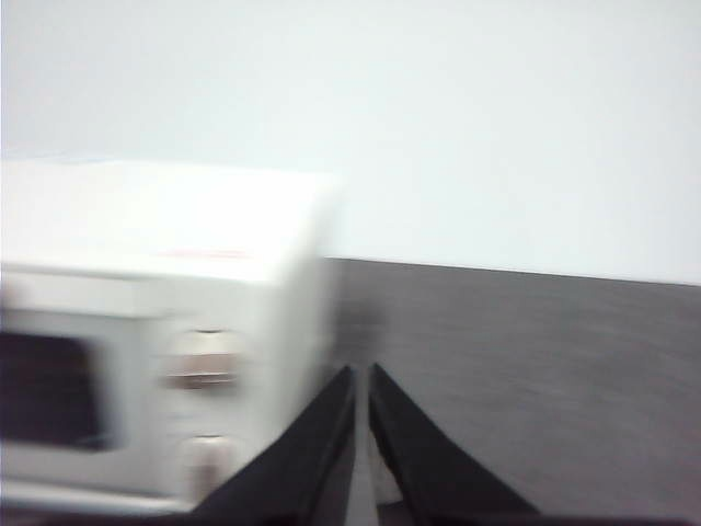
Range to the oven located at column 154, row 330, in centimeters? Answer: About 27.3 cm.
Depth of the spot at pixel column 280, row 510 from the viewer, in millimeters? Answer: About 66 mm.
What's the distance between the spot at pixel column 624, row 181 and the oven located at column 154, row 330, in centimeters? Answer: About 66.3 cm.
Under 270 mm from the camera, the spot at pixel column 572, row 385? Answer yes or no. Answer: No.
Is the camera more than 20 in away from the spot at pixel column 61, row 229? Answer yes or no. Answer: No.
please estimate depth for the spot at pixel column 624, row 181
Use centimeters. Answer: About 69.8 cm.
